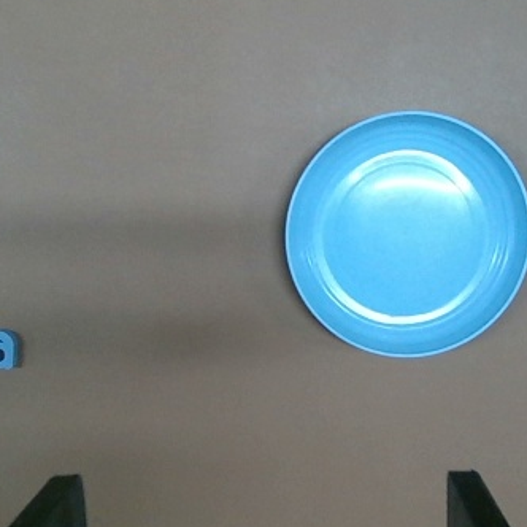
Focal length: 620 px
Q: If the blue plate @ (411, 224) were knocked straight sideways toward the closer of the photo's left and right edges, which edge would it head for, right or left?
A: Right.
Q: A stop to keep the blue letter @ (3, 342) from being shoved away by the gripper should go on which side of the blue letter @ (3, 342), right or left, in the camera's view?
A: Left.
